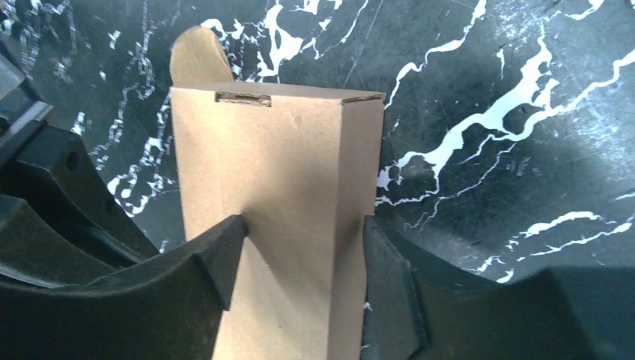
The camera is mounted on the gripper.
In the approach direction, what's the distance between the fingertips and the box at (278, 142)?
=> ~0.9cm
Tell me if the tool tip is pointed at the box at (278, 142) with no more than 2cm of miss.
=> no
